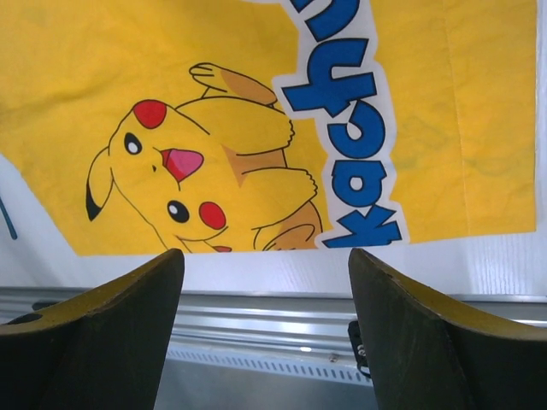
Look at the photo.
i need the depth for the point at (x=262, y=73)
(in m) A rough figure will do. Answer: 0.26 meters
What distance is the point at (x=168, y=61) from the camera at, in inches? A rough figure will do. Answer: 11 inches
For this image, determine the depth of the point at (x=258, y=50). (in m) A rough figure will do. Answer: 0.25 meters
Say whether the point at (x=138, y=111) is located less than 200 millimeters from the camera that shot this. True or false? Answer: false
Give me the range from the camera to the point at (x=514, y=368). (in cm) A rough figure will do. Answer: 5 centimeters
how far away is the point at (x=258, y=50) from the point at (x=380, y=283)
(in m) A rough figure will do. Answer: 0.21 meters
